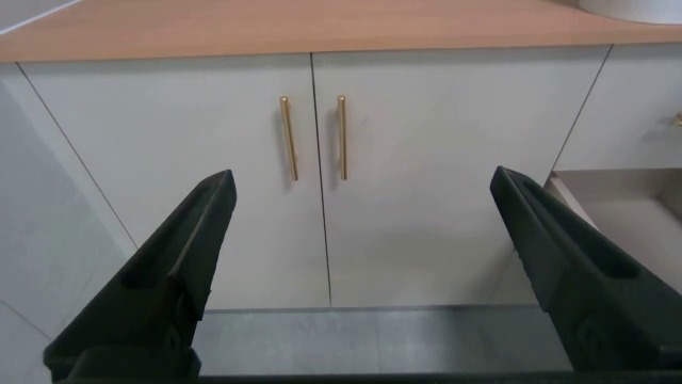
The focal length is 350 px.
From where the picture was taken, pixel [371, 33] is about 15.9 inches away.
The vector from pixel [354, 316] to pixel [621, 196] has a length of 27.2 inches.
As far as I can tell, pixel [135, 212] is 24.1 inches from the camera.
How much farther pixel [354, 316] is than pixel [621, 196] from the camera: 7.9 inches.
From where the picture was taken, pixel [542, 34] is about 16.1 inches away.
